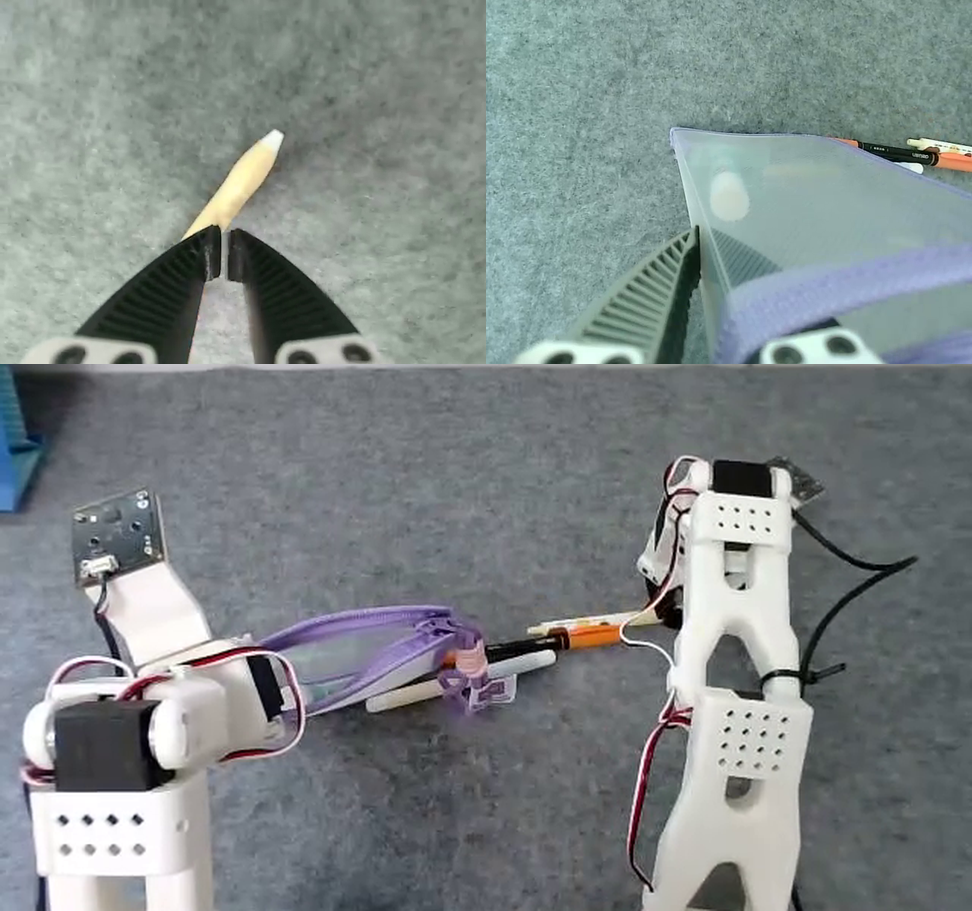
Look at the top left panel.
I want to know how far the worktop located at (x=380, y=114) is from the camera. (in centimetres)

11.7 centimetres

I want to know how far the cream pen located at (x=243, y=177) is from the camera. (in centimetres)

12.3 centimetres

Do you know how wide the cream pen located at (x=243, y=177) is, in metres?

0.012 metres

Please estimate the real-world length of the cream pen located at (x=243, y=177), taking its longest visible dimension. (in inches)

1.7 inches

